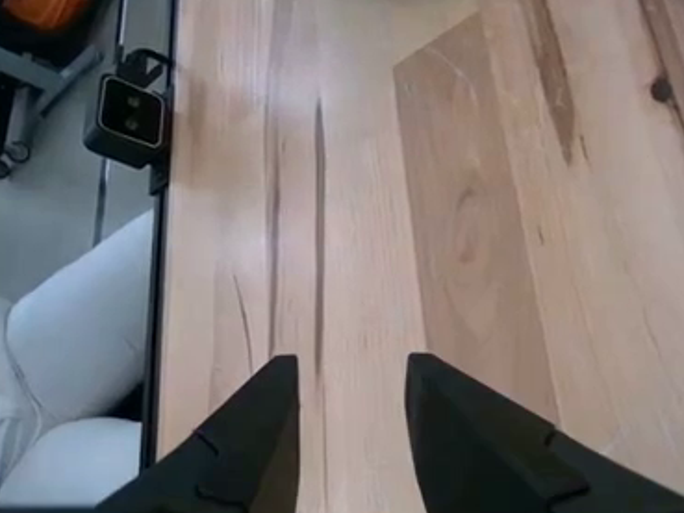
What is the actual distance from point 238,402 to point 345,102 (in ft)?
0.750

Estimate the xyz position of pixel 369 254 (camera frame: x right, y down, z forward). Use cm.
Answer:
(1.1, -0.1, 25.2)

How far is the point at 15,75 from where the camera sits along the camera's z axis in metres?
2.913

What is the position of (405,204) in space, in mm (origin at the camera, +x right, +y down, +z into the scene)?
(24, -21, 245)

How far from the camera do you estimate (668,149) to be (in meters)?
0.181

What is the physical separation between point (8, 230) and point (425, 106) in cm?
339.4

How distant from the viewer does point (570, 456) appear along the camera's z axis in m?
0.068

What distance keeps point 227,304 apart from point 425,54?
0.155 m

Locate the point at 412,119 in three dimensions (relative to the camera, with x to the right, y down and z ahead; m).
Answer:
(0.028, -0.057, 0.255)

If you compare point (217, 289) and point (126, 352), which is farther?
point (126, 352)

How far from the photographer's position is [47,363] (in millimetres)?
751

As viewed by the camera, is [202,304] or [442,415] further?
[202,304]

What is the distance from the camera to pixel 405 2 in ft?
0.910

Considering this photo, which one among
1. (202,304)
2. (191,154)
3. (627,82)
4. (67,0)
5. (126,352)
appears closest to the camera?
(627,82)

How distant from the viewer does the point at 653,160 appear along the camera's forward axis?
0.600 feet

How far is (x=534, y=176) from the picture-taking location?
20.9 centimetres

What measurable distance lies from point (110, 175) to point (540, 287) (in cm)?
241.1

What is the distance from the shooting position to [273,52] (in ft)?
1.132

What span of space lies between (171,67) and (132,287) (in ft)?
1.204

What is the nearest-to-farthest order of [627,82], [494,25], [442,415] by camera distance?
[442,415] → [627,82] → [494,25]

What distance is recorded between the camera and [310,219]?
28.4cm

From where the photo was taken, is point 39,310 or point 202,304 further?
point 39,310

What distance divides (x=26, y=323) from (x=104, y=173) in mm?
1778
